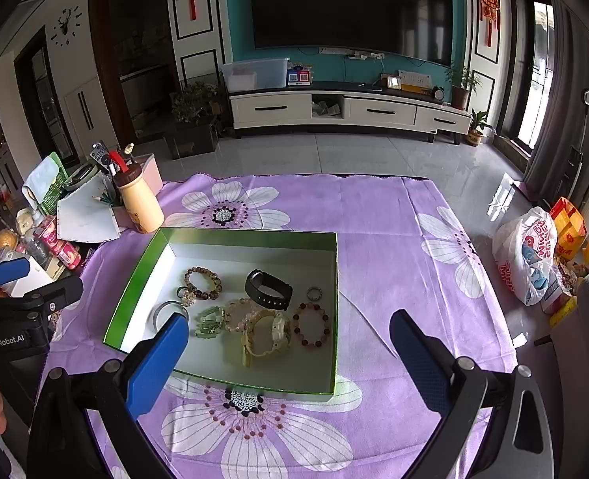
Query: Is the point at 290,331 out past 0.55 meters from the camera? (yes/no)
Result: no
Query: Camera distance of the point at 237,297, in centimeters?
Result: about 33.8 centimeters
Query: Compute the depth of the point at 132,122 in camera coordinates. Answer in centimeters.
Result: about 206.5 centimeters
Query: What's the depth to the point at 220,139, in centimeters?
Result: about 183.7 centimeters
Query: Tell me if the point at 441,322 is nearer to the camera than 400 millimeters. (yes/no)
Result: yes
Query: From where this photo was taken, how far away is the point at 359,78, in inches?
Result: about 65.4 inches
